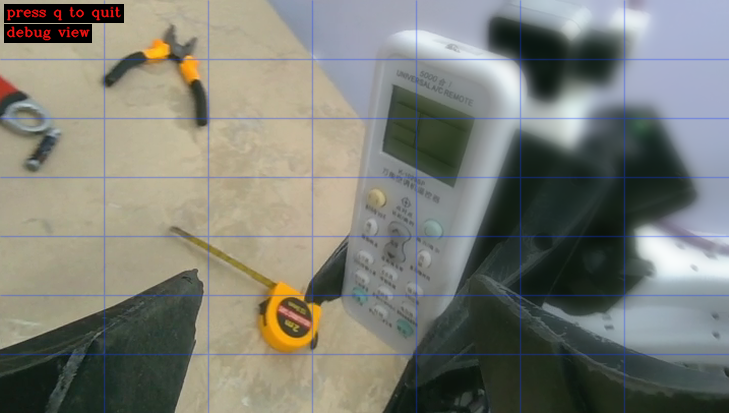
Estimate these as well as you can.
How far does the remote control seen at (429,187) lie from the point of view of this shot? 14.8 cm
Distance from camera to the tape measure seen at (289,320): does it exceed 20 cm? Yep
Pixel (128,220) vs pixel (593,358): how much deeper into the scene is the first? 29.4 cm
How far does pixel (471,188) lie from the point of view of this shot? 13.9 cm
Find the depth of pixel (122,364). 9.4 cm
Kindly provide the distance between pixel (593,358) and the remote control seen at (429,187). 7.9 cm
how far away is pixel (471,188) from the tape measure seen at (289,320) 31.2 cm
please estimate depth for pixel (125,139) 40.8 cm
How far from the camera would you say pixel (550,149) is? 20.6 cm
